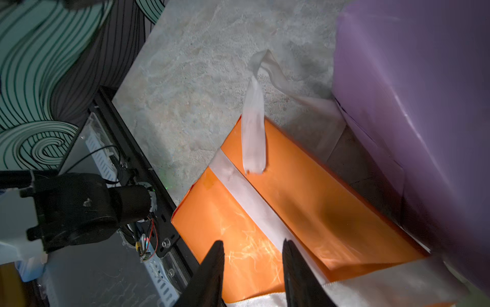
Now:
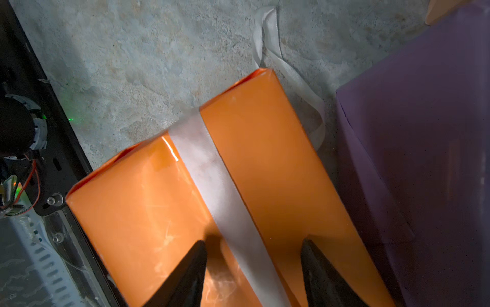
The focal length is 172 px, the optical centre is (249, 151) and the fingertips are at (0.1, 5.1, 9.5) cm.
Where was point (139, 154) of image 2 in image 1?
[198, 184]
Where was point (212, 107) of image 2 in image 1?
[226, 142]
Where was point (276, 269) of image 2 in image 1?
[295, 237]
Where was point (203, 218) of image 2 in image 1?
[238, 211]
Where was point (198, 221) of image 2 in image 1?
[236, 214]
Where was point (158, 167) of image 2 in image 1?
[208, 187]
